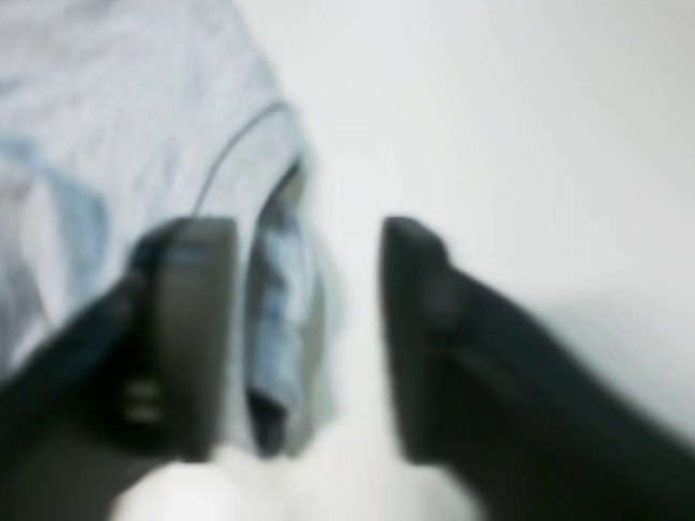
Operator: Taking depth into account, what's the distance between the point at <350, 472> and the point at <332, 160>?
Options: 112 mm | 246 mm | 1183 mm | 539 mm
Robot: 112 mm
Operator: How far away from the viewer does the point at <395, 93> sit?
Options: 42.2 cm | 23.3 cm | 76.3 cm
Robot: 23.3 cm
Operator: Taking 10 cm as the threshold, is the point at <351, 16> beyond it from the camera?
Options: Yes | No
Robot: Yes
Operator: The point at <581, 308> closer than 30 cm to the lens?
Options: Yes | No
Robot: Yes
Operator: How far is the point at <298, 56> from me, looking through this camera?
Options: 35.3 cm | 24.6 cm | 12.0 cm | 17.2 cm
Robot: 24.6 cm
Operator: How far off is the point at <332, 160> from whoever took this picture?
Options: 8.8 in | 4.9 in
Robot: 8.8 in
